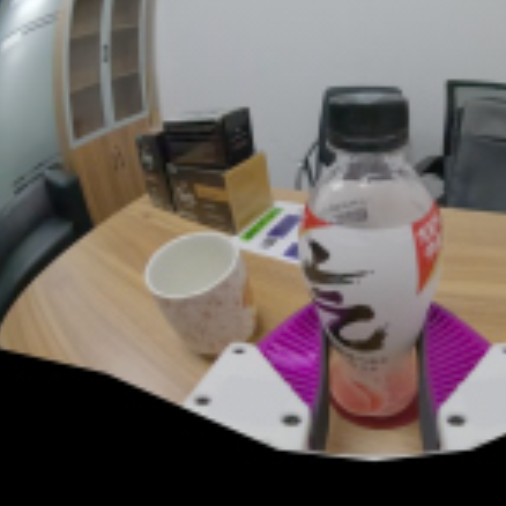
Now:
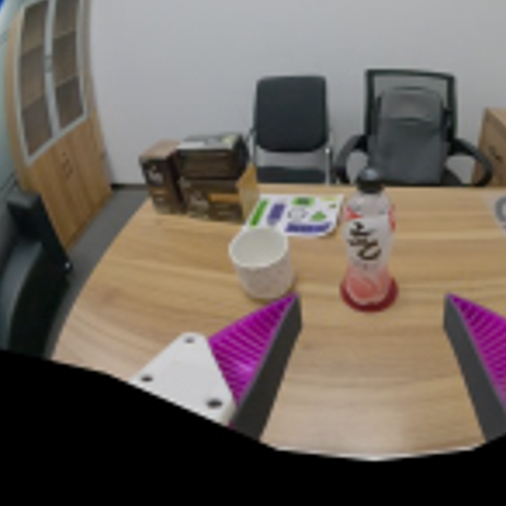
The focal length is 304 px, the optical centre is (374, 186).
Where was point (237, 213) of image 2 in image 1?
[226, 217]
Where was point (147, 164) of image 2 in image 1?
[141, 143]
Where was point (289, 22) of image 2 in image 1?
[363, 30]
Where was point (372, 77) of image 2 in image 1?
[453, 89]
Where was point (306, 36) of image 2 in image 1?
[382, 45]
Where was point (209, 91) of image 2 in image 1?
[276, 101]
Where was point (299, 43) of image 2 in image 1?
[374, 53]
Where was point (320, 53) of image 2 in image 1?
[397, 65]
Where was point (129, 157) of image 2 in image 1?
hidden
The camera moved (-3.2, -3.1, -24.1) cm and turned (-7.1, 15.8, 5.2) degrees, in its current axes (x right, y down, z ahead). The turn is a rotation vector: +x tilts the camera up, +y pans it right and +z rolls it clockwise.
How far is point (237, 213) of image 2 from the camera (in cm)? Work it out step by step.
Match in image 1: (226, 217)
Lens distortion: too large to triangulate
Depth ≈ 56.6 cm
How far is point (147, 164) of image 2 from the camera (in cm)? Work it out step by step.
Match in image 1: (141, 143)
Lens distortion: too large to triangulate
Depth ≈ 51.7 cm
